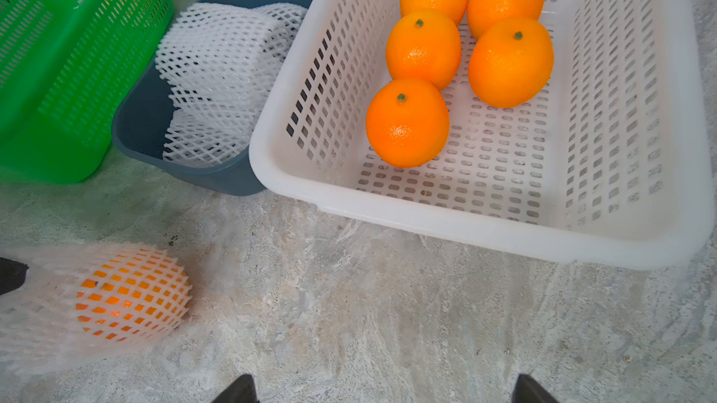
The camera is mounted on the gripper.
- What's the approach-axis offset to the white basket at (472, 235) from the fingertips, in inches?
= 3.1
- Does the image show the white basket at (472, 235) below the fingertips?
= no
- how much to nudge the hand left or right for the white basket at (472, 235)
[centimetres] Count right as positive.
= 5.0
